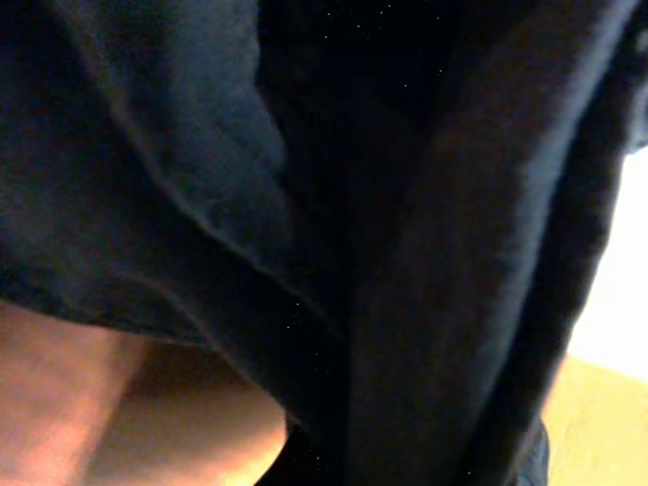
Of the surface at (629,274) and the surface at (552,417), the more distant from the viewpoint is the surface at (552,417).
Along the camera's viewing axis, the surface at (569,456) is 904 mm out.
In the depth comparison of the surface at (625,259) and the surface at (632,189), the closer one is the surface at (632,189).
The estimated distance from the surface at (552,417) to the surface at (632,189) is 626 mm.
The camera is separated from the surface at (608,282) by 731 mm.
